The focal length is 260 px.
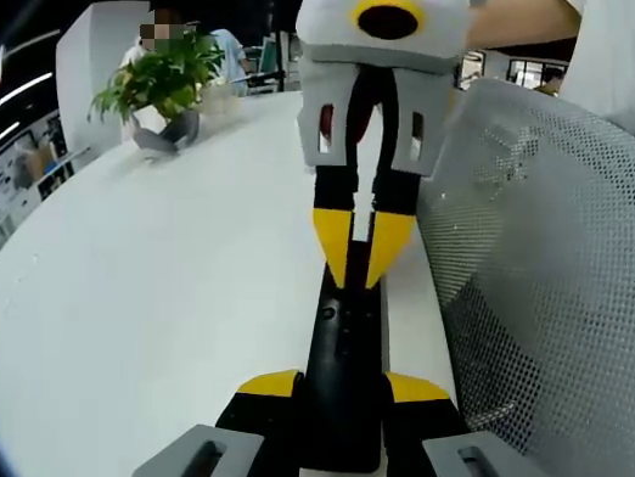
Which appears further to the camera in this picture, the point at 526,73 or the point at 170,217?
the point at 526,73

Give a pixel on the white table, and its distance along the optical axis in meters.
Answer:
(150, 297), 0.179 meters

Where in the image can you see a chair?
(576, 297)

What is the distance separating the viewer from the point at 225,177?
35.0 centimetres

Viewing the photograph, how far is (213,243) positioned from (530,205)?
0.273 meters

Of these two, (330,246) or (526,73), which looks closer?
(330,246)

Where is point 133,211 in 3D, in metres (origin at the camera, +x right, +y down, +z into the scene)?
(-0.272, -0.041, 0.304)

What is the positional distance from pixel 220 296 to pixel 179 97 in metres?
0.554

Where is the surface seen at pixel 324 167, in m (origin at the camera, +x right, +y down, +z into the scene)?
(0.003, -0.038, 0.133)

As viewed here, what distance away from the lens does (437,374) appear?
119mm

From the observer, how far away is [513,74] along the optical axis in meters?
3.198

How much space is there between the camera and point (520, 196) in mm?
154

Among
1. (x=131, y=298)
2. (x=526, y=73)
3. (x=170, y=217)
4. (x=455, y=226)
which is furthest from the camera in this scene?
(x=526, y=73)

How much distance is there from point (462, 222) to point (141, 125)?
71.7 centimetres

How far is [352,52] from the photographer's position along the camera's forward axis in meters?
0.103

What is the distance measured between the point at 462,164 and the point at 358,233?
0.421ft

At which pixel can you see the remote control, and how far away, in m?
(344,376), 0.101 m

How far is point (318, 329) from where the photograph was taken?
0.458 ft

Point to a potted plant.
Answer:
[162, 84]

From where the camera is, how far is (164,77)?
430 millimetres

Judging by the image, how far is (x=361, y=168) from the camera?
0.338m
